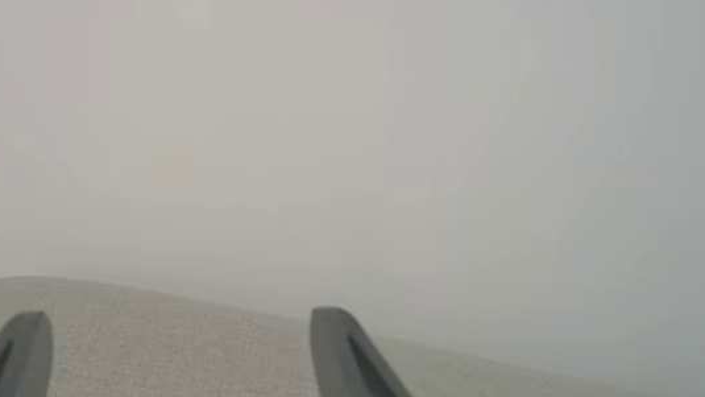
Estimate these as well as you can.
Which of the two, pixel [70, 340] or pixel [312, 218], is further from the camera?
pixel [312, 218]

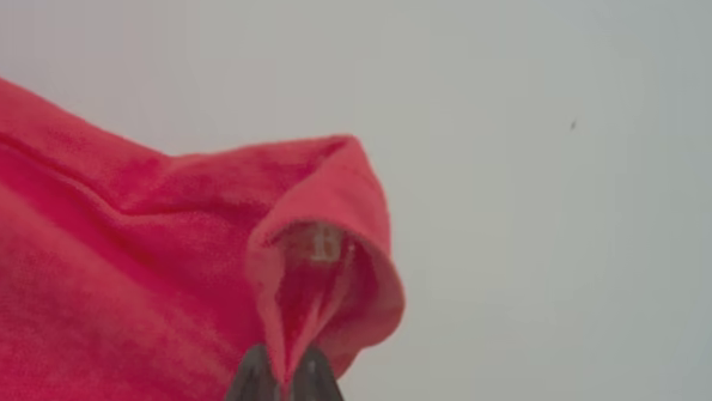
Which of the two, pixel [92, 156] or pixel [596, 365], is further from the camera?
pixel [596, 365]

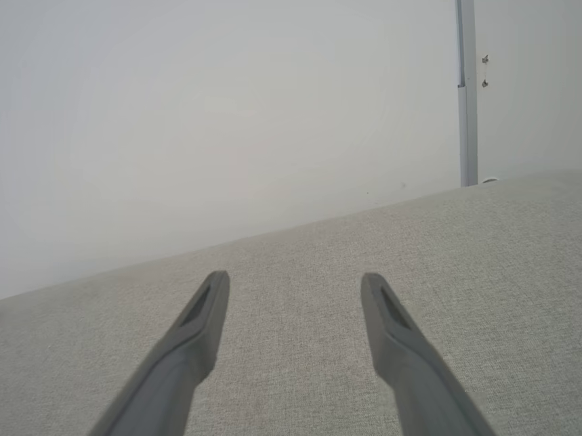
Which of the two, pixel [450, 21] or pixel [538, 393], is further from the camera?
pixel [450, 21]

